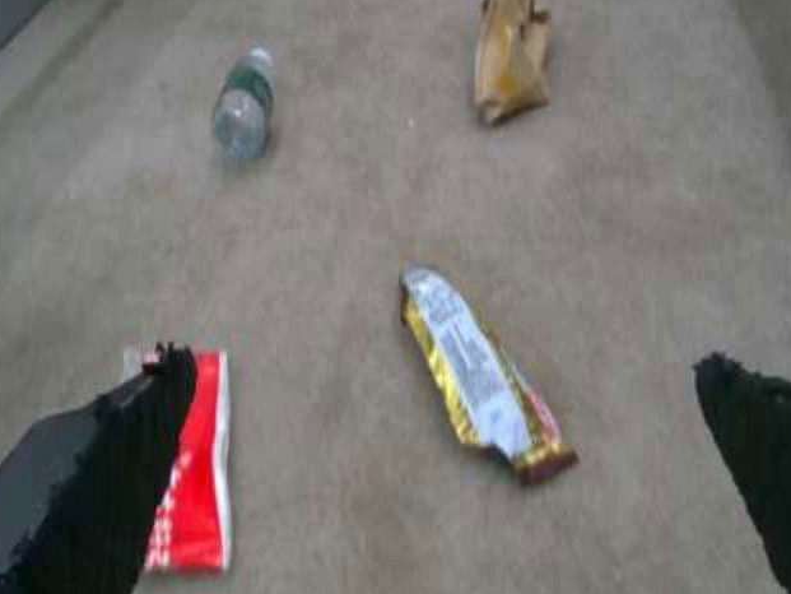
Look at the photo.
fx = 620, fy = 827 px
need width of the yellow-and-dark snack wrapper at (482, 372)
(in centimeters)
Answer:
5.2 cm
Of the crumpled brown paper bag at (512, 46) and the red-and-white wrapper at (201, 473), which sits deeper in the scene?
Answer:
the crumpled brown paper bag
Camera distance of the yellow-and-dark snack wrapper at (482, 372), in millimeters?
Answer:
447 mm
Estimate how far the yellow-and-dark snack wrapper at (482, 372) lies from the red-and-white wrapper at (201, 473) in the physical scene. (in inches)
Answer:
8.2 in
